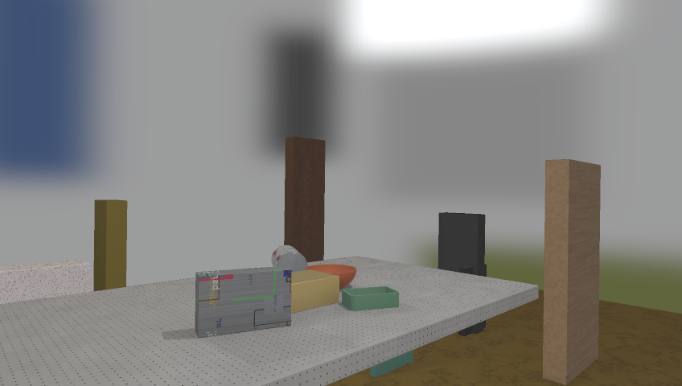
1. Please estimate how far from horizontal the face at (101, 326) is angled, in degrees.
0
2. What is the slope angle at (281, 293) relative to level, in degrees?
90
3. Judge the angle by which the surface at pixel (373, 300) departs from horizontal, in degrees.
90
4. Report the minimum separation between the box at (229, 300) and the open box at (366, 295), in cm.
11.5
